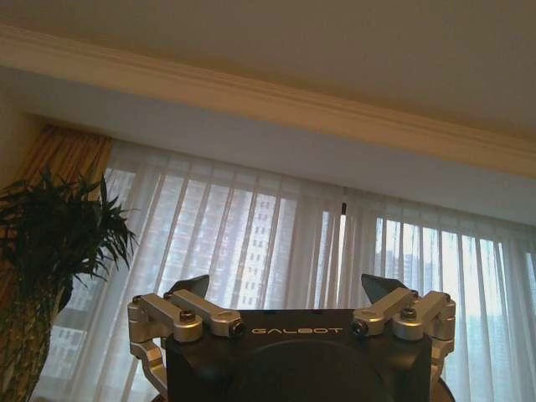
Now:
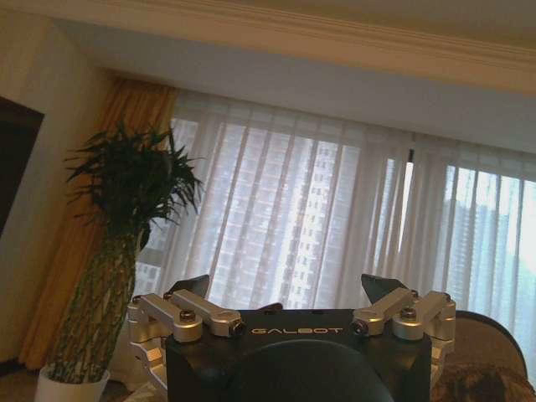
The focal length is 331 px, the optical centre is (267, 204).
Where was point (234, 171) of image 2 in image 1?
[171, 223]
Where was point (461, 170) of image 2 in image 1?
[388, 222]
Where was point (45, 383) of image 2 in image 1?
out of view
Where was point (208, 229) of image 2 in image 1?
[142, 285]
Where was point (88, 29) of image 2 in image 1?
[17, 75]
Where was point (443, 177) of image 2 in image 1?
[374, 228]
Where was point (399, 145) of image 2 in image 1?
[333, 199]
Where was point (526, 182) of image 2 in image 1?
[443, 233]
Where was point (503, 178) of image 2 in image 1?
[424, 230]
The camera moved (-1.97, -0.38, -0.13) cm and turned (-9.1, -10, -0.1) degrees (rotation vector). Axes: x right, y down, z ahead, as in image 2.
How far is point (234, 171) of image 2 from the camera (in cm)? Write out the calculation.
In image 1: (171, 223)
Lens distortion: small
Corrected for the turn = (171, 223) rotated by (9.1, 10, 0.1) degrees = (231, 170)
Disparity in x = 231 - 234 = -3 px, too small to triangulate
Estimated depth ~ 255.7 cm
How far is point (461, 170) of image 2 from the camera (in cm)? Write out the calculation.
In image 1: (388, 222)
Lens distortion: small
Corrected for the turn = (388, 222) rotated by (9.1, 10, 0.1) degrees = (460, 169)
Disparity in x = 460 - 461 = -1 px, too small to triangulate
Estimated depth ~ 249.1 cm
